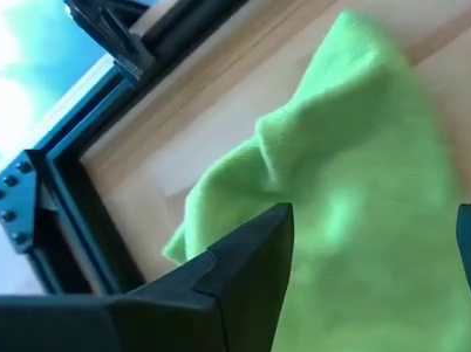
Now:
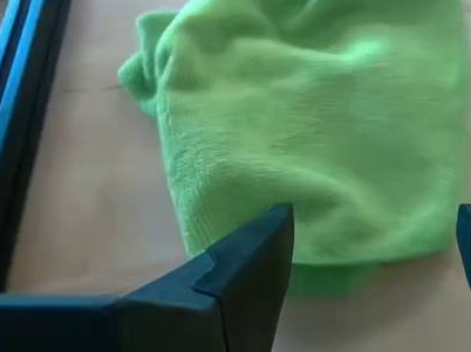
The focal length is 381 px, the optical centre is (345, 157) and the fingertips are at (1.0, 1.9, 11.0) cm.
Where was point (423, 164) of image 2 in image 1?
[441, 290]
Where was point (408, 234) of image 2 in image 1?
out of view
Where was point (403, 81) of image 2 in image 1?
[388, 229]
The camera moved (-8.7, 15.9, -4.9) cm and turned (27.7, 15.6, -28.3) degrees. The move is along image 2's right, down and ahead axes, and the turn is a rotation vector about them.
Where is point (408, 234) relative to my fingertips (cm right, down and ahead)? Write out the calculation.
In image 1: out of view, so can't triangulate
Depth by eye ≈ 16.6 cm
Right of the camera = (x - centre x) · depth / focal length = (408 - 345) · 16.6 / 381 = 2.7 cm
Down from the camera = (y - centre y) · depth / focal length = (234 - 157) · 16.6 / 381 = 3.4 cm
Offset = (right, down, depth) - fingertips = (2.7, 3.4, 16.6) - (1.0, 1.9, 11.0) = (1.7, 1.5, 5.6) cm
Would closing now pinch that exact spot? no
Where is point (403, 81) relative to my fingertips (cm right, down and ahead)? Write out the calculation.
In image 1: (388, 229)
Lens distortion: small
Without the rotation = (388, 229) rotated by (-27.7, -15.6, 28.3) degrees = (178, 443)
Disparity in y = 443 - 81 = 362 px
Pixels from centre = 443 - 157 = 286 px
Depth = (focal length · move down - pixels from centre · move ahead) / disparity = (381 · 15.9 - 286 · (-4.9)) / 362 = (6057.9 - (-1401.4)) / 362 = 7459.3 / 362 = 20.6 cm
Right of the camera = (x - centre x) · depth / focal length = (403 - 345) · 20.6 / 381 = 3.1 cm
Down from the camera = (y - centre y) · depth / focal length = (81 - 157) · 20.6 / 381 = -4.1 cm
Offset = (right, down, depth) - fingertips = (3.1, -4.1, 20.6) - (1.0, 1.9, 11.0) = (2.1, -6.0, 9.6) cm
Would closing now pinch that exact spot? no
